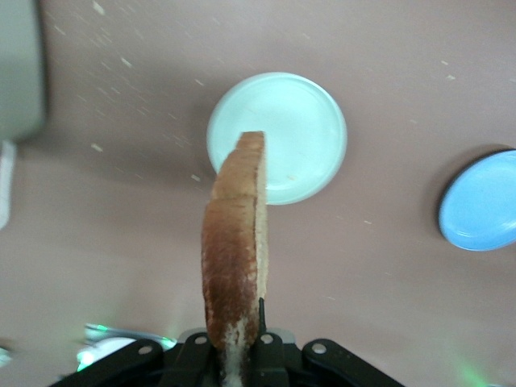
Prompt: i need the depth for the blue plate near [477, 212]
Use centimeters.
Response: 56.5 centimeters.

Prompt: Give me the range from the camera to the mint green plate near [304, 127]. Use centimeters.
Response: 47.3 centimeters.

